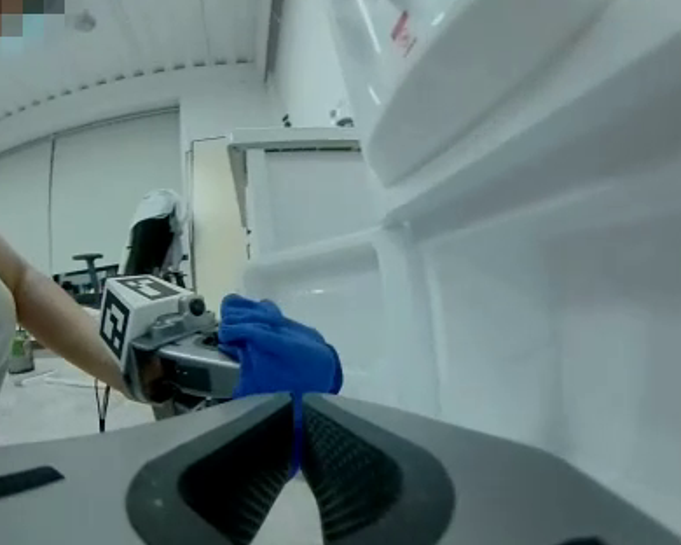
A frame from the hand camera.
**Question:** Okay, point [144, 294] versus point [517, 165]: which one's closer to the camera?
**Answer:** Out of point [144, 294] and point [517, 165], closest to the camera is point [517, 165].

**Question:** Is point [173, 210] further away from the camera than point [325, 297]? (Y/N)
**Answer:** Y.

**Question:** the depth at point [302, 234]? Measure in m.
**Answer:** From where the picture was taken, point [302, 234] is about 0.716 m away.

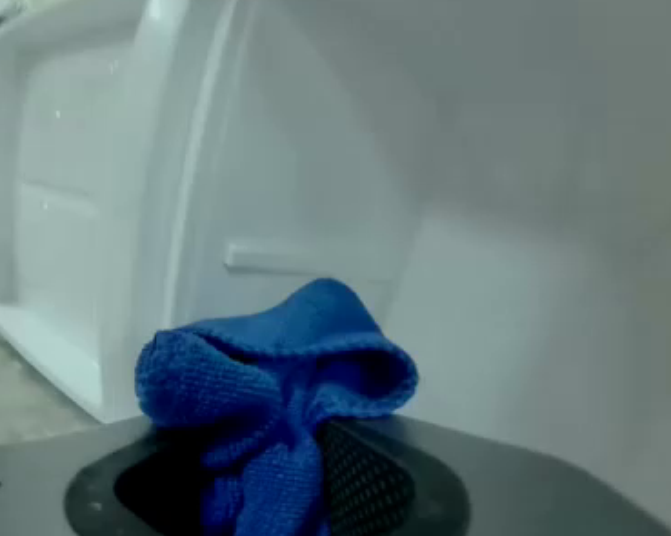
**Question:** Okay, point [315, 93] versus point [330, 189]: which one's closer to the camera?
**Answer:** Out of point [315, 93] and point [330, 189], closest to the camera is point [315, 93].

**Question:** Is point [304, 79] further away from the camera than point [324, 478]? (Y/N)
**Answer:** Y.

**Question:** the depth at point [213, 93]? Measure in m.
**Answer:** From where the picture was taken, point [213, 93] is about 0.104 m away.

